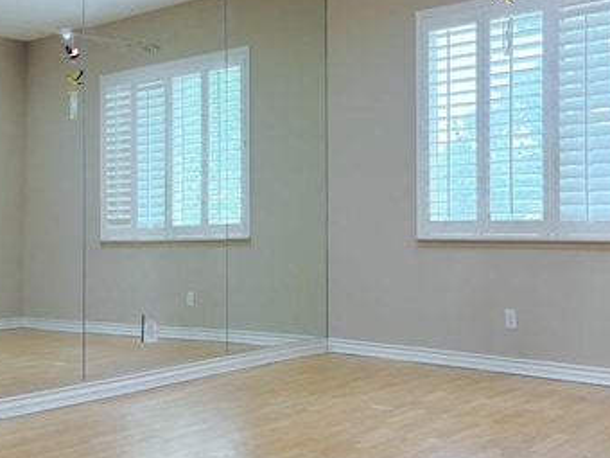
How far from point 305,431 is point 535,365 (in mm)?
1908

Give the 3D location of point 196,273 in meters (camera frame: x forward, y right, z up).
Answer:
(5.12, -0.70, -0.29)

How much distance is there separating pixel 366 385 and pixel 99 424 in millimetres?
1598

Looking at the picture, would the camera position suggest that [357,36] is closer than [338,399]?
No

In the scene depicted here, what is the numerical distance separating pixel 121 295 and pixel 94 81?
1.27 metres

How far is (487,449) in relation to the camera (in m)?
3.29

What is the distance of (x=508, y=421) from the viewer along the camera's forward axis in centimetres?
378

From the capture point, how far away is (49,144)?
4.48 meters

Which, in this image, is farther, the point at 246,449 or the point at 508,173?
the point at 508,173

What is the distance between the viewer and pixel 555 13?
474 centimetres

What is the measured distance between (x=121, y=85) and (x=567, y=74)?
2.72m

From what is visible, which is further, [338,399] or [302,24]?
[302,24]

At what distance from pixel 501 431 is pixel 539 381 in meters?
1.28

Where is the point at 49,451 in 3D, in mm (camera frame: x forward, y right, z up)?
(3402, -1082, -943)

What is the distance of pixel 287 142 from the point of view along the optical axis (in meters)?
5.70

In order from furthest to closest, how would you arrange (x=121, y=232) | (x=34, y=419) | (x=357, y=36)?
(x=357, y=36)
(x=121, y=232)
(x=34, y=419)

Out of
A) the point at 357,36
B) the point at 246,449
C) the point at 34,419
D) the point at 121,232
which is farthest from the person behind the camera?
the point at 357,36

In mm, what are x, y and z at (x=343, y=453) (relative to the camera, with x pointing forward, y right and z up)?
(3274, 164, -935)

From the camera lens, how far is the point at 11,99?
14.4ft

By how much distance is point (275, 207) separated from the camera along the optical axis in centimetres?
560

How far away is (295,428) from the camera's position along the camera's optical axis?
3.72 m

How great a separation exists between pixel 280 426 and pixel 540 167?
7.63 ft

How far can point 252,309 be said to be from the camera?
546 cm
